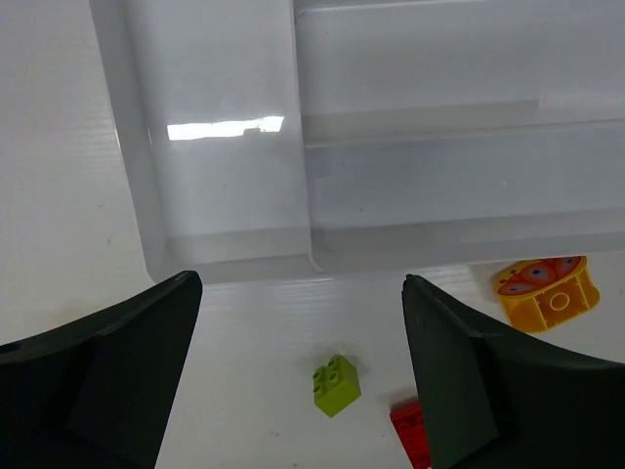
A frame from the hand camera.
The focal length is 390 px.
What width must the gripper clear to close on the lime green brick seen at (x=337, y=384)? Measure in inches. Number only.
1.7
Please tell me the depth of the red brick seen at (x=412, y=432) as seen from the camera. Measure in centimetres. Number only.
31.5
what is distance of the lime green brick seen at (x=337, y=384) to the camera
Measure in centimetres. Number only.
28.6
